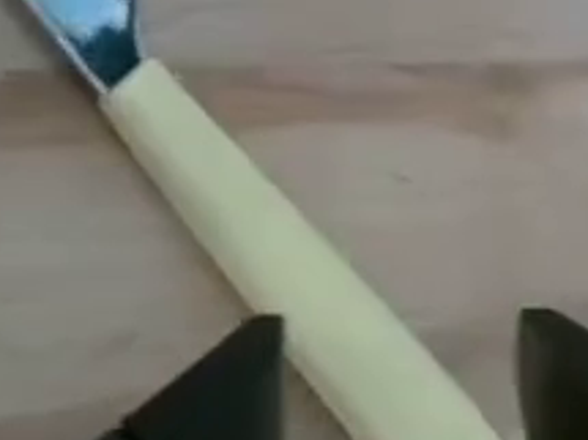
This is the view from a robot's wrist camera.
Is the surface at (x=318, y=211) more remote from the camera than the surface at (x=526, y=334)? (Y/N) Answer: Y
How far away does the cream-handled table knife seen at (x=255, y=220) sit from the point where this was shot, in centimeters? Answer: Close to 13.2 cm.
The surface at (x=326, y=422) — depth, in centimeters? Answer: Close to 15.1 cm.
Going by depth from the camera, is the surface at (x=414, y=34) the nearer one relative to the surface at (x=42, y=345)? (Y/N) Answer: N
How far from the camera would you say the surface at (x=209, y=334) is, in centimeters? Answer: 13.8 cm.
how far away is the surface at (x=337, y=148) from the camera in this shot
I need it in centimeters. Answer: Its depth is about 14.7 cm.
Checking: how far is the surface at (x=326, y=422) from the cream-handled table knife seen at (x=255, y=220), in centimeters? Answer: Just about 4.1 cm.
